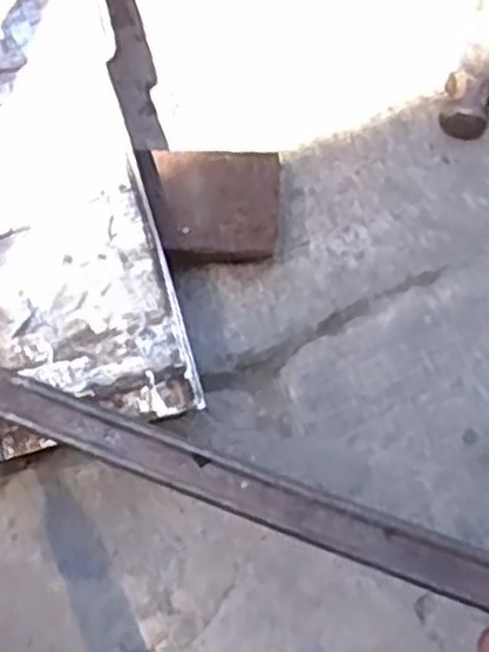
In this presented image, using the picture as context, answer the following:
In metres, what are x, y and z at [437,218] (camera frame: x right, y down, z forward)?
(0.124, -0.070, 0.592)

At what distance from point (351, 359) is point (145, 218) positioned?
0.523 ft

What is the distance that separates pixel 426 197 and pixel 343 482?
197 millimetres

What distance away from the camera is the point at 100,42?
1.706ft

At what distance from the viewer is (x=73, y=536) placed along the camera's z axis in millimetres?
510

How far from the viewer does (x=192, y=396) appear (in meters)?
0.470

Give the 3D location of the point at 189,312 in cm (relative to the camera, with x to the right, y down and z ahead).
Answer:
(-3.6, -0.9, 55.4)

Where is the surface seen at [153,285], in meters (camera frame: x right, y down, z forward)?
(-0.051, -0.022, 0.480)

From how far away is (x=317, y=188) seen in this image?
0.588 metres

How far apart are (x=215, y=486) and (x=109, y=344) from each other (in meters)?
0.102

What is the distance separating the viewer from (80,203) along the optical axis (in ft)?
1.600

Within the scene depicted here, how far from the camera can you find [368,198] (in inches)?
23.25

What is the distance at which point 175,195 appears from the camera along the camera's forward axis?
534 mm

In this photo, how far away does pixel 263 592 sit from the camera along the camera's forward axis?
0.521m

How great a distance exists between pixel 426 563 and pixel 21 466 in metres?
0.242

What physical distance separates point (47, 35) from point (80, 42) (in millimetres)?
20

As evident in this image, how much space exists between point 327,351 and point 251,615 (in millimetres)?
164

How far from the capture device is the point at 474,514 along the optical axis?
548mm
